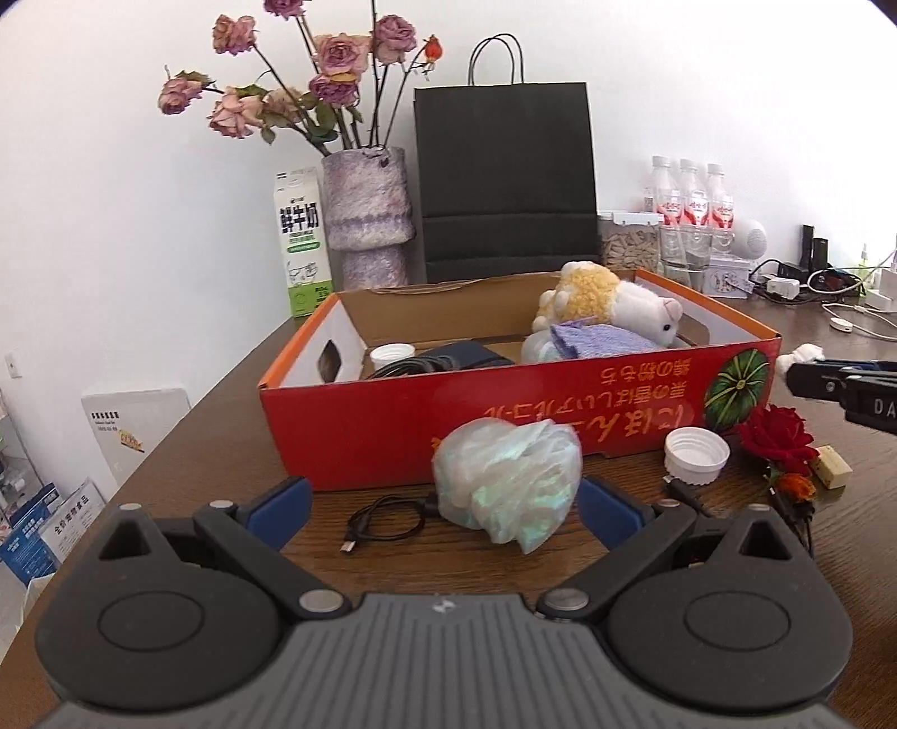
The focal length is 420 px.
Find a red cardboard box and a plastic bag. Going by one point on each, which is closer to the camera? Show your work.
Red cardboard box: at (343, 431), depth ~ 21.5 cm
Plastic bag: at (505, 479), depth ~ 16.8 cm
Depths: 16.8 < 21.5
Answer: plastic bag
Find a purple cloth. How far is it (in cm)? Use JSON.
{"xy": [577, 340], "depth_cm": 27.4}
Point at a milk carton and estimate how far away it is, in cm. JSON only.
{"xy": [297, 193], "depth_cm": 56.5}
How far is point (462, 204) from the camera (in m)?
0.558
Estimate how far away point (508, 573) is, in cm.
17.4
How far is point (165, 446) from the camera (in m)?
0.297
